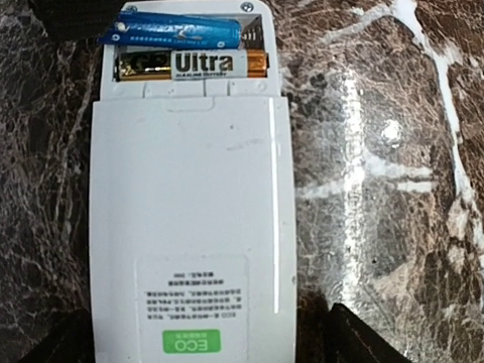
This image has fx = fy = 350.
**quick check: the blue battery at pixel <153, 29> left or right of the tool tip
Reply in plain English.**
With the gripper as reference, the blue battery at pixel <153, 29> sits to the left.

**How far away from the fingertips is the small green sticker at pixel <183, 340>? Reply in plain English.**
Straight-line range from the fingertips to the small green sticker at pixel <183, 340>: 1.6 centimeters.

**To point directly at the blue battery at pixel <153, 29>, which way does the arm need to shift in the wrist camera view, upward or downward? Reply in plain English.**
In the wrist camera frame, the gripper points at the blue battery at pixel <153, 29> by going up.

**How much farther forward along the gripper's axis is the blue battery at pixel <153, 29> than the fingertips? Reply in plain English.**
The blue battery at pixel <153, 29> lies ahead of the gripper tips, along the gripper axis, by 3.8 centimeters.

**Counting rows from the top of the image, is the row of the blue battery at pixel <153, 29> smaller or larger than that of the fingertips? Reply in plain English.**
The row number is smaller for the blue battery at pixel <153, 29>.

